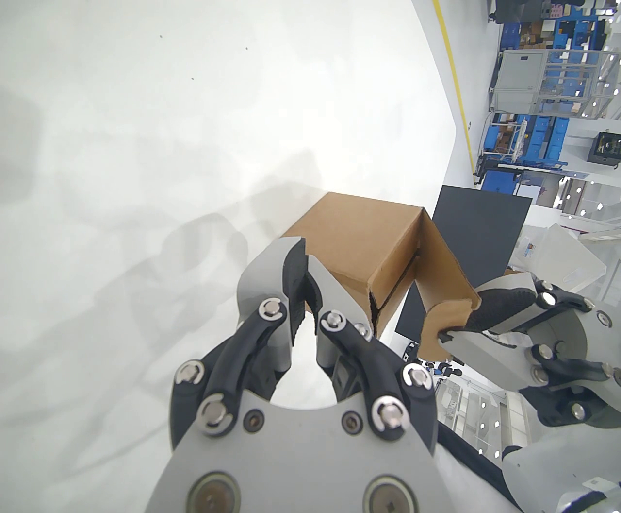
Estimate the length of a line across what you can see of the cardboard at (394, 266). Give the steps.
True size: about 13.5 cm
Endpoints: (327, 193), (450, 327)
Size in pixels = sqrt((450 - 327)^2 + (327 - 193)^2) = 182 px
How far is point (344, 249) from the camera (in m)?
0.15
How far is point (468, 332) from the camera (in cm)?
12.6
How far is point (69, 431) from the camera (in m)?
0.10
